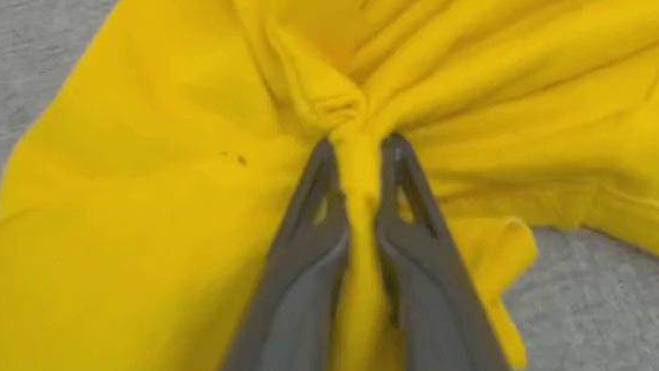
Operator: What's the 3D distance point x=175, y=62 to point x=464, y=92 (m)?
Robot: The distance is about 0.055 meters.
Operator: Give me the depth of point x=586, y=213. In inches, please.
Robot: Roughly 4.4 inches.
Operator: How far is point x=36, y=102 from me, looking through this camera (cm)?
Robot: 12.5 centimeters from the camera.
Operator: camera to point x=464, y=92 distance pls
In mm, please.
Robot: It's roughly 105 millimeters from the lens.
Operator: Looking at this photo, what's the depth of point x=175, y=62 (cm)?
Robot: It's roughly 10.9 centimeters from the lens.
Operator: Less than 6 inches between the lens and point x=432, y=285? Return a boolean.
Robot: True
